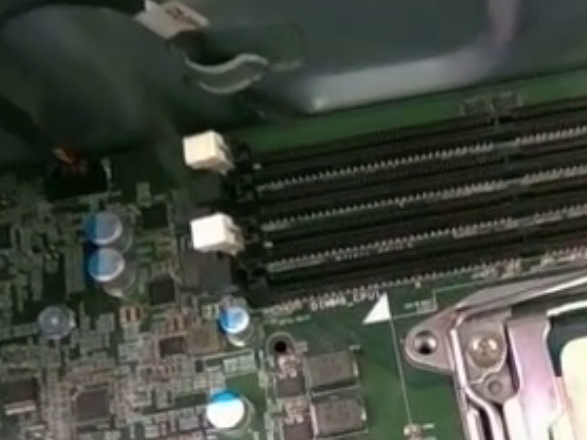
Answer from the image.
Tell me how far into the scene the spot at pixel (x=318, y=201) sits, measured from the camera. I need it in mm.
About 199 millimeters.

Quick check: how far is the spot at pixel (x=564, y=283) from the spot at pixel (x=114, y=194)? I need it in mm.
About 109 millimeters.

Estimate the distance from the camera to the spot at pixel (x=365, y=394). I need it in mm.
About 184 millimeters.

